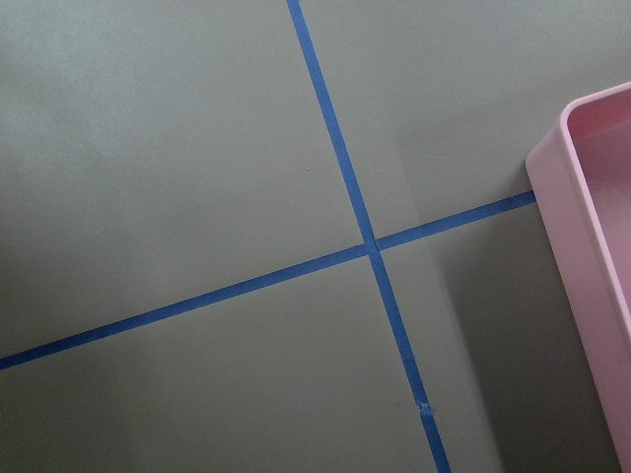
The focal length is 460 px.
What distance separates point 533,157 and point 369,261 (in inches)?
5.74

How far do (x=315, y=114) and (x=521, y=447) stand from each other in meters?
0.313

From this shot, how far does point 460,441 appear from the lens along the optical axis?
36.4 cm

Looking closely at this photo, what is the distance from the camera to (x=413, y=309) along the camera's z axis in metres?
0.371

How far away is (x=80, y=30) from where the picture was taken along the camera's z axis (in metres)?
0.416

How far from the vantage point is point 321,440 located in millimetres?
379

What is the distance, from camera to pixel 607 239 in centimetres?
35.1

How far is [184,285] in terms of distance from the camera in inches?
15.65

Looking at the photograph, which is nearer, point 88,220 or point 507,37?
point 507,37

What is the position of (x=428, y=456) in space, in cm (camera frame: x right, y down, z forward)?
(9.0, 17.4, 36.7)

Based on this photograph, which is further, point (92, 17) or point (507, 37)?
point (92, 17)

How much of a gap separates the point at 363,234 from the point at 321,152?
7.7cm

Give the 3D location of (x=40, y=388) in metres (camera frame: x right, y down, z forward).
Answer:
(-0.249, 0.136, 0.414)

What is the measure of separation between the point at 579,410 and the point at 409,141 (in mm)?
248

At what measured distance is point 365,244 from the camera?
0.378m

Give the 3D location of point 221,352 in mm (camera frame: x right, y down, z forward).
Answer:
(-81, 97, 392)

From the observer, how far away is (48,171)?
41.7 centimetres

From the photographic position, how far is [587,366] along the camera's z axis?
353mm

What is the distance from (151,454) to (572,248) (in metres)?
0.375
